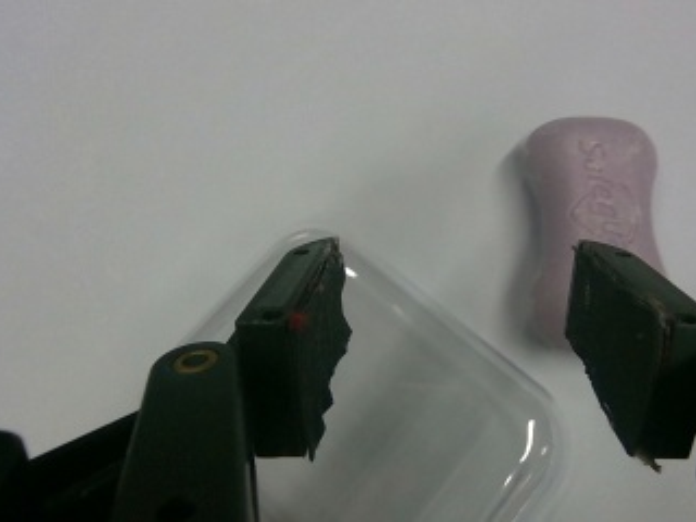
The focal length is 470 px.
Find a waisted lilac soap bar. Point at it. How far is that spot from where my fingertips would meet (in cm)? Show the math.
Where the fingertips would meet: pixel (453, 292), depth ≈ 11.4 cm
Waisted lilac soap bar: pixel (590, 155), depth ≈ 17.5 cm
Forward = object depth − fingertip depth = 17.5 − 11.4 = 6.1 cm
Right of the fingertips ≈ 5.6 cm
Down from the fingertips ≈ -4.7 cm
Distance = √(forward² + right² + down²) = √(6.1² + 5.6² + (-4.7)²) = 9.5 cm
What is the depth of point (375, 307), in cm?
19.1
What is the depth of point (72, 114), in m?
0.227
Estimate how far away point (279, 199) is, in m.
0.208
